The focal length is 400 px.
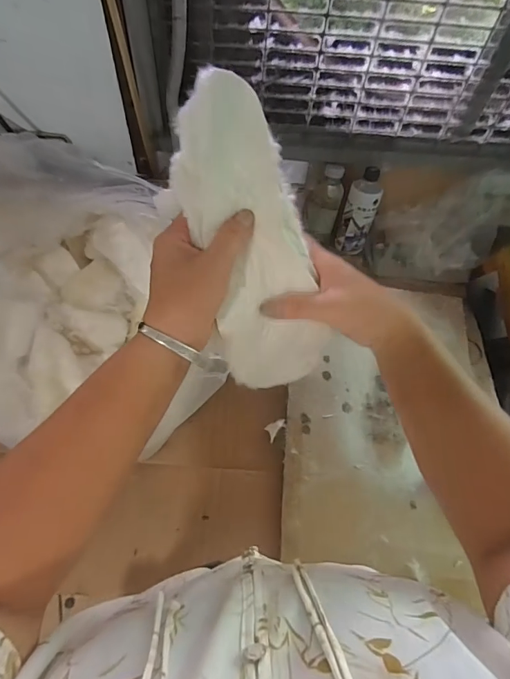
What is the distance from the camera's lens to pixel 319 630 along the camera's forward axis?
0.243 metres

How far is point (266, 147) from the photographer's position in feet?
1.027

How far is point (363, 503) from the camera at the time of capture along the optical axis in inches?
24.85

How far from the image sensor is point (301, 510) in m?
0.620

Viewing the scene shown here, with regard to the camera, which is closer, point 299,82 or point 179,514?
point 179,514

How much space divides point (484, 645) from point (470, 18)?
0.796 meters

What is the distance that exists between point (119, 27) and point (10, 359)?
49.8 centimetres

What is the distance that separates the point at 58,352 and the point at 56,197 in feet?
0.716

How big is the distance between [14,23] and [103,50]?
0.438ft

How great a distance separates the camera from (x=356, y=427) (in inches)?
27.10

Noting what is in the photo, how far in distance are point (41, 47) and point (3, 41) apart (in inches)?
2.18

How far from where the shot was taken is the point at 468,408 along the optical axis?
32.7 cm

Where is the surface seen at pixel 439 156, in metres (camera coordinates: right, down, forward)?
(0.364, -0.363, 0.800)

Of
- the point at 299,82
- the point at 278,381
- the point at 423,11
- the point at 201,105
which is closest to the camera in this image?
the point at 201,105

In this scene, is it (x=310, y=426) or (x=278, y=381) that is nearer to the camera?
(x=278, y=381)

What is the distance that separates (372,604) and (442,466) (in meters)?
0.130

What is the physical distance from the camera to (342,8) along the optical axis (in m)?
0.611

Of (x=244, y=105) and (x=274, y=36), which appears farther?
(x=274, y=36)

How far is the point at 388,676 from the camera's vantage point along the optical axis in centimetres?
21.2

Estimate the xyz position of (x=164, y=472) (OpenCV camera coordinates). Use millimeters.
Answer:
(-146, 216, 656)

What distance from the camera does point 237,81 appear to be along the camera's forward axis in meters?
0.287

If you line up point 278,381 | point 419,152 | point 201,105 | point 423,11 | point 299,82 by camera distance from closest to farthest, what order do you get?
point 201,105
point 278,381
point 423,11
point 299,82
point 419,152

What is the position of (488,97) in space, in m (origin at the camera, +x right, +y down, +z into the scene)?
(0.414, -0.428, 0.716)
